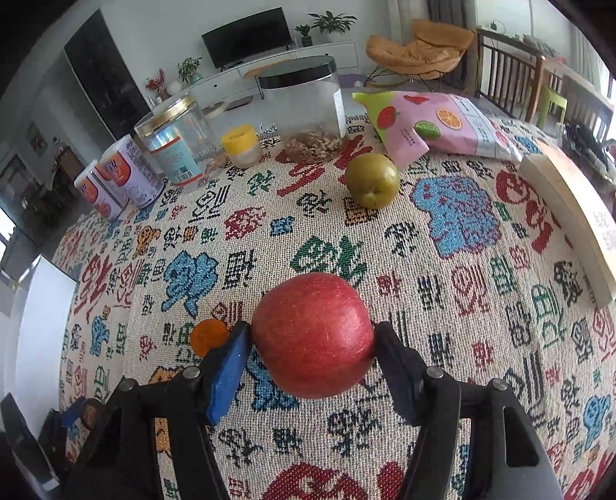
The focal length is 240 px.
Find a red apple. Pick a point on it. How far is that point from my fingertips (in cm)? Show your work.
Where the fingertips would meet: pixel (313, 329), depth ≈ 12.9 cm
Red apple: pixel (313, 334), depth ≈ 9.0 cm
Forward = object depth − fingertip depth = 9.0 − 12.9 = -3.9 cm
Right of the fingertips ≈ 0.0 cm
Down from the fingertips ≈ -1.0 cm
Straight-line distance = √(forward² + right² + down²) = √((-3.9)² + 0.0² + (-1.0)²) = 4.0 cm
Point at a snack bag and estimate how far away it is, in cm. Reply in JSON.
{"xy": [411, 122], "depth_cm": 19.2}
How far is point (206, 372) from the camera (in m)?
0.07
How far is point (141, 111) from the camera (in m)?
1.88
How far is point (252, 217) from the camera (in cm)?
23.3
